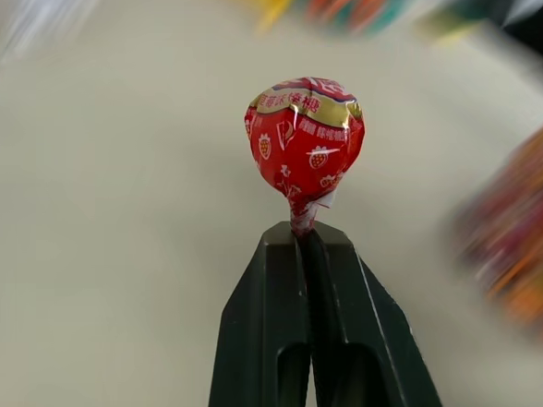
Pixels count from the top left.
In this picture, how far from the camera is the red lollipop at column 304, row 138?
About 7.6 cm from the camera.
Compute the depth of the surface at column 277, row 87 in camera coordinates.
That's 8.4 cm.
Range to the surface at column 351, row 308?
Estimated at 6.3 cm.
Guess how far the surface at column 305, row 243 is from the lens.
The camera is 8.5 cm from the surface at column 305, row 243.
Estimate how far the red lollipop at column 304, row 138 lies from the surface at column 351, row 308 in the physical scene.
That's roughly 3.5 cm.
